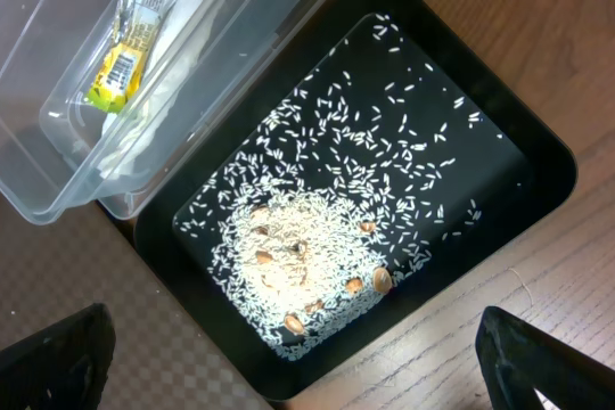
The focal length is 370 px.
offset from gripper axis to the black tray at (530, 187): right: 16 centimetres / down: 2 centimetres
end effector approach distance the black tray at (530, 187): 16 centimetres
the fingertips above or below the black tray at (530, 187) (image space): below
